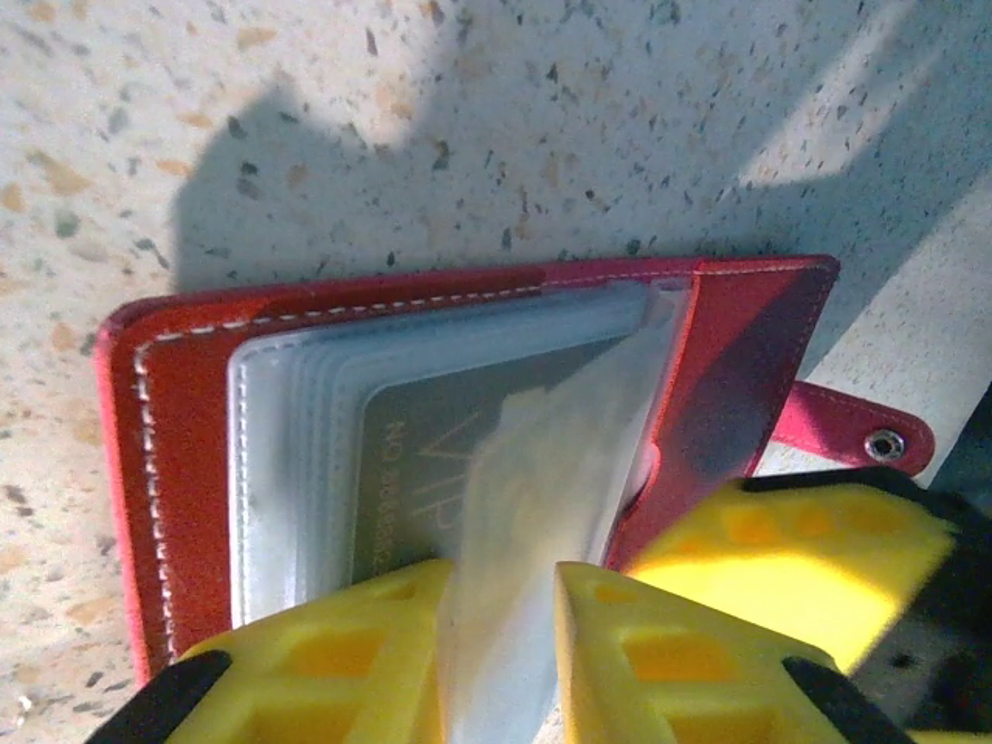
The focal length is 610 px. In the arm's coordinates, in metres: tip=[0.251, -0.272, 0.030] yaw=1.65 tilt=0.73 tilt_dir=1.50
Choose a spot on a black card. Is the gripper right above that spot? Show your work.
Black card: pixel (425, 427)
Spot straight below the gripper: (471, 561)
Gap right in the image ~ -0.007 m
Gap up in the image ~ 0.031 m
Image right, in the arm's axes = (cos(yaw), sin(yaw)) = (cos(1.65), sin(1.65)) = (-0.079, 0.997)
Image up, in the arm's axes = (-sin(yaw), cos(yaw)) = (-0.997, -0.079)
Move = gap right * image right + gap up * image up = -0.007 * (-0.079, 0.997) + 0.031 * (-0.997, -0.079) = (-0.030, -0.009) m
New position = tip + move = (0.251, -0.272) + (-0.030, -0.009) = (0.221, -0.281) m
Distance to move = sqrt((-0.030)**2 + (-0.009)**2) = 0.031 m
Lined up (within 0.02 m)? 0.031 >= 0.02, so no
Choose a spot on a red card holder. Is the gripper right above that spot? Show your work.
Red card holder: pixel (166, 347)
Spot straight below the gripper: (471, 561)
Gap right in the image ~ -0.031 m
Gap up in the image ~ 0.050 m
Image right, in the arm's axes = (cos(yaw), sin(yaw)) = (cos(1.65), sin(1.65)) = (-0.079, 0.997)
Image up, in the arm's axes = (-sin(yaw), cos(yaw)) = (-0.997, -0.079)
Move = gap right * image right + gap up * image up = -0.031 * (-0.079, 0.997) + 0.050 * (-0.997, -0.079) = (-0.047, -0.035) m
New position = tip + move = (0.251, -0.272) + (-0.047, -0.035) = (0.204, -0.307) m
Distance to move = sqrt((-0.047)**2 + (-0.035)**2) = 0.059 m
Lined up (within 0.02 m)? 0.059 >= 0.02, so no
